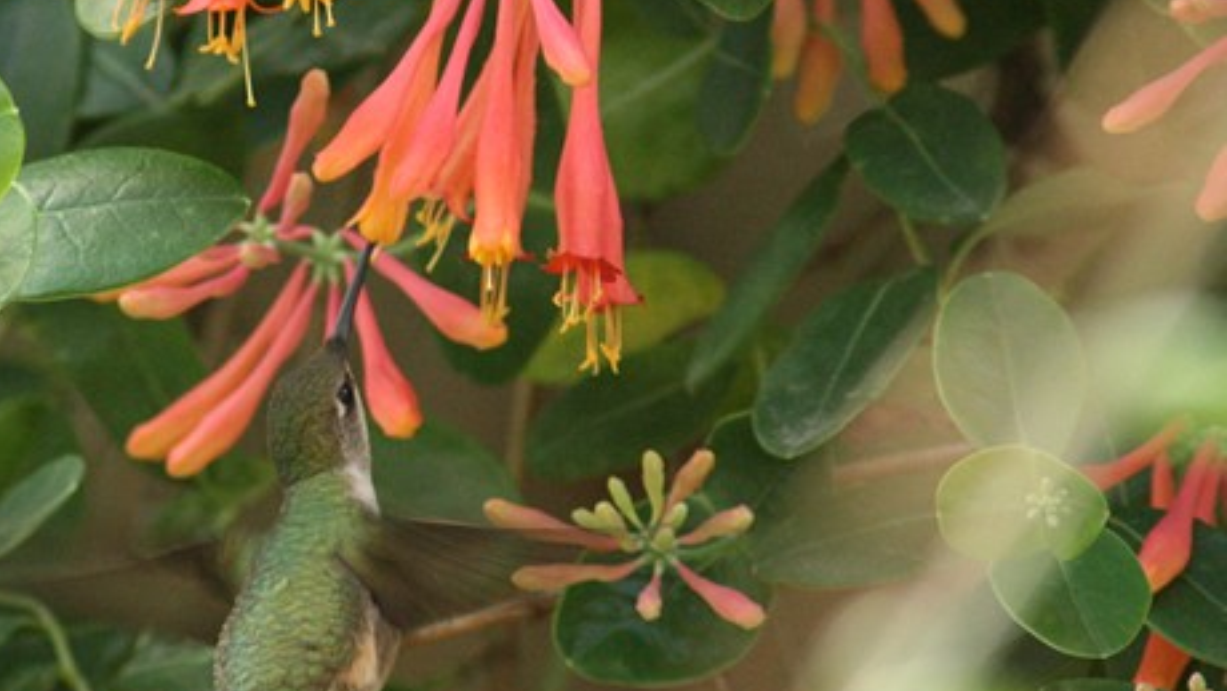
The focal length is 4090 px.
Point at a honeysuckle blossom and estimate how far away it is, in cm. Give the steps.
Location: (289, 310)
Edge pixels: (150, 454), (358, 236)
Size in the image = sqrt((358 - 150)^2 + (454 - 236)^2) = 301 px
True size: about 4.2 cm
Distance = focal length * true size / size in the image = 4090 * 4.2 / 301 = 57.1 cm
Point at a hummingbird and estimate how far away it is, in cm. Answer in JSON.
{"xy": [318, 596], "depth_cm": 56.5}
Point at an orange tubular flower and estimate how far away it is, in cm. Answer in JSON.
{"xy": [590, 206], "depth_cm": 51.6}
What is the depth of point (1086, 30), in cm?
60.5
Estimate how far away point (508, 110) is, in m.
0.52
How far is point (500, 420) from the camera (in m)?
0.75
